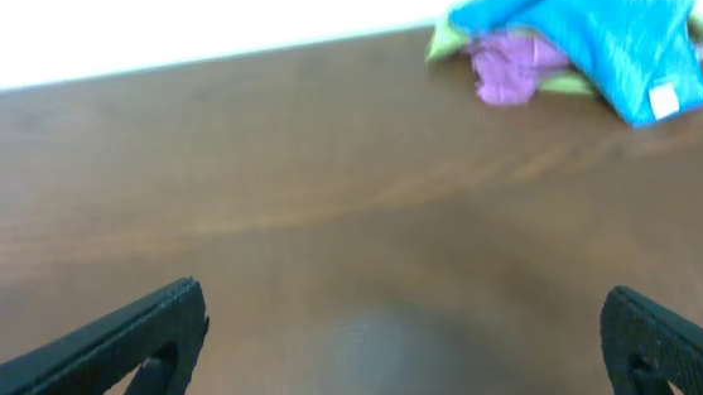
true width of the cloth @ (514, 58) (meters): 0.088
depth to the cloth @ (514, 58) (meters): 0.440
depth to the small white tag @ (663, 97) (meters): 0.390
